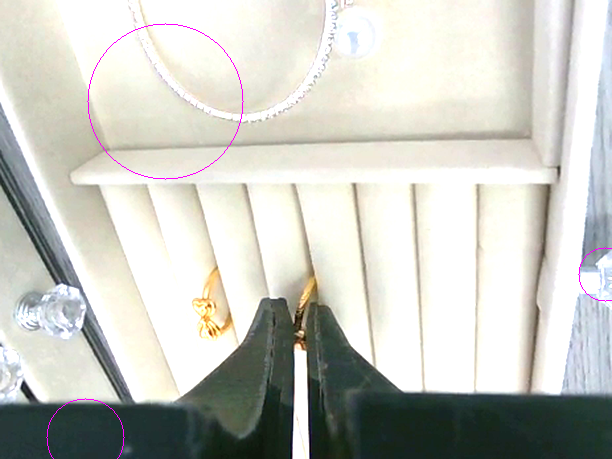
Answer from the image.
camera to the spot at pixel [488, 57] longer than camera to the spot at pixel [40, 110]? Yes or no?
no
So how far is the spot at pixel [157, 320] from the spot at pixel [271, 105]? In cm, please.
approximately 9 cm
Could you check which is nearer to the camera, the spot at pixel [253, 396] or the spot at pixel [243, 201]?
the spot at pixel [253, 396]
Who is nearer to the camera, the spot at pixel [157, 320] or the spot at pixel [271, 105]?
the spot at pixel [271, 105]
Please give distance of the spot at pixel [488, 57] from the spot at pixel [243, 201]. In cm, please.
approximately 7 cm
